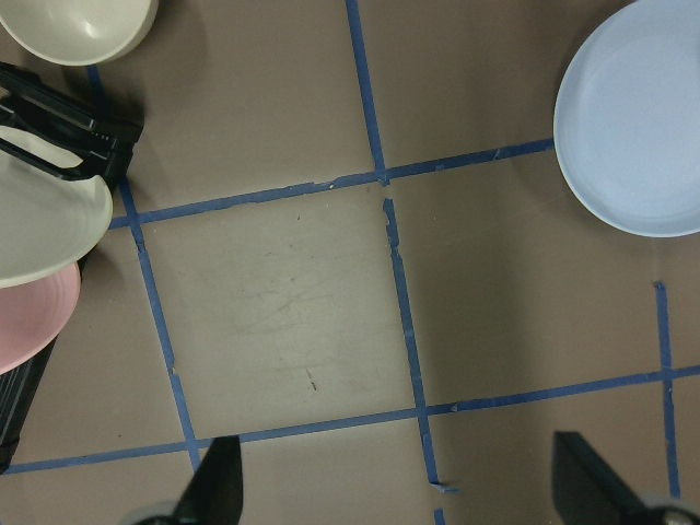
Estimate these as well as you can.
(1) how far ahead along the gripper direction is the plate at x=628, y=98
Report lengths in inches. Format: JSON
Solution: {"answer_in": 12.0}
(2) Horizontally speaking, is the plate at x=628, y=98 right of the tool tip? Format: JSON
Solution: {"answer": true}
